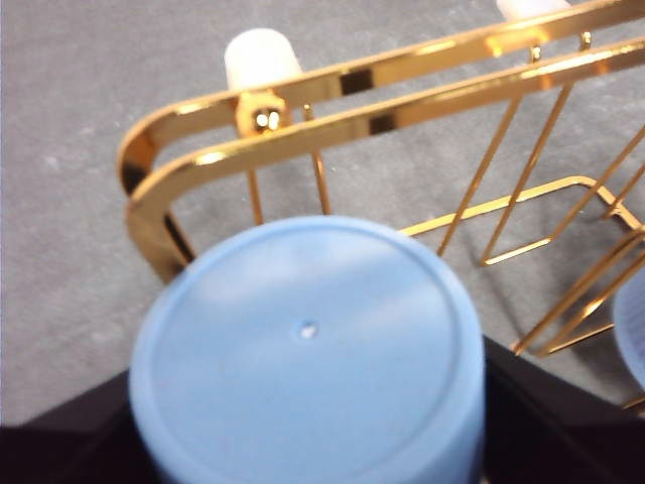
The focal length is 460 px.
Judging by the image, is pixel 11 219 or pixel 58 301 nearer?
pixel 58 301

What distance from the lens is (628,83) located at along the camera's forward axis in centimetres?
33.5

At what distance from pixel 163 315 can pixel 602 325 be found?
9.09 inches

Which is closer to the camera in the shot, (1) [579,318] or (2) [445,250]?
(1) [579,318]

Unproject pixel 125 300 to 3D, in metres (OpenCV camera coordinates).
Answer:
(-0.113, 0.032, 0.254)

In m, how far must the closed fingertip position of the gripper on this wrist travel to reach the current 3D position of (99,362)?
0.161

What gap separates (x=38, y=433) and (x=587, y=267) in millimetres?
265

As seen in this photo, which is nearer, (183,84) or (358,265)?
(358,265)

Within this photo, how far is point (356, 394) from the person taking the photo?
0.076 meters

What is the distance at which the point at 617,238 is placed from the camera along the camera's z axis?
0.878ft

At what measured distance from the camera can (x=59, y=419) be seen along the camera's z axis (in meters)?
0.082

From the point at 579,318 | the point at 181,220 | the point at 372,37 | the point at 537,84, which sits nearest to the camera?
the point at 537,84

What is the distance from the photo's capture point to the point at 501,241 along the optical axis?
0.881 feet

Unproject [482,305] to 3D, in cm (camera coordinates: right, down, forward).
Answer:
(8.2, 3.4, 24.8)

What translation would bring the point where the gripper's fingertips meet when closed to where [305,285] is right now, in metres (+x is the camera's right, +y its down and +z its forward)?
(-0.005, -0.018, -0.043)

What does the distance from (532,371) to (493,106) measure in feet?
0.853

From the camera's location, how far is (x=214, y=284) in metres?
0.091

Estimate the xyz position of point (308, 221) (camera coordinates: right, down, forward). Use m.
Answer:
(-0.005, -0.005, 0.100)

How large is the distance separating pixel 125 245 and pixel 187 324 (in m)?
0.211

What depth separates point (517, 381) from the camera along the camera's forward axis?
9.8cm

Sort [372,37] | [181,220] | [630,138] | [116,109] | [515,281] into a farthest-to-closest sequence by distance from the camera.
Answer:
[372,37] → [116,109] → [630,138] → [181,220] → [515,281]

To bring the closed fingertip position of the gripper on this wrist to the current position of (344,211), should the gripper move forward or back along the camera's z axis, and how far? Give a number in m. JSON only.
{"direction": "forward", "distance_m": 0.147}

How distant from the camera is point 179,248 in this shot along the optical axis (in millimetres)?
92

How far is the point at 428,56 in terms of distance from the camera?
0.092 metres

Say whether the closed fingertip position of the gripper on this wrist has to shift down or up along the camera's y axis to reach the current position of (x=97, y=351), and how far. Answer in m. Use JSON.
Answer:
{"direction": "down", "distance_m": 0.030}

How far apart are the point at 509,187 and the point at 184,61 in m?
0.263

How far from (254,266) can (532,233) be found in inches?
8.78
